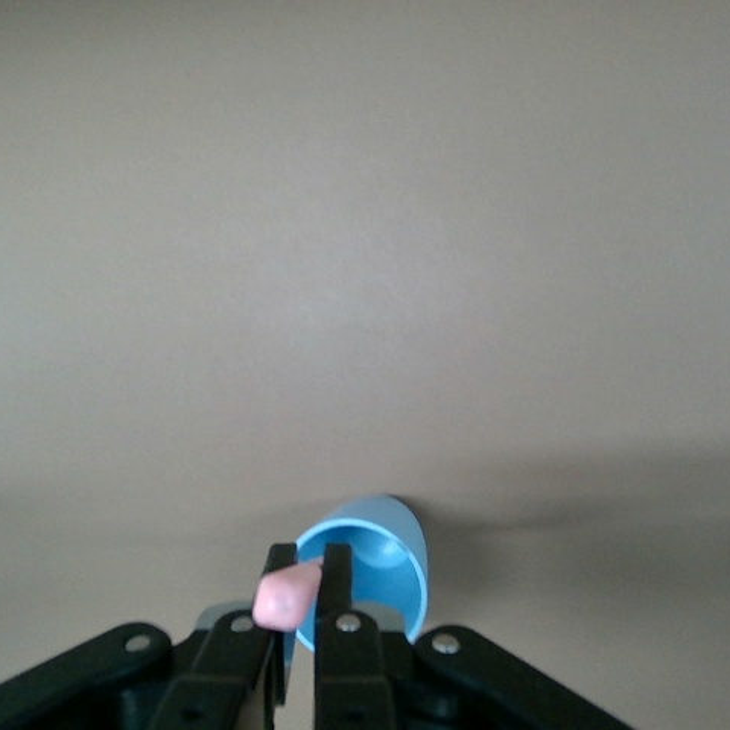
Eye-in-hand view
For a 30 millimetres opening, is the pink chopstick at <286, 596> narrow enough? Yes.
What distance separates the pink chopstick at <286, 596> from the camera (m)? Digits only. 0.126
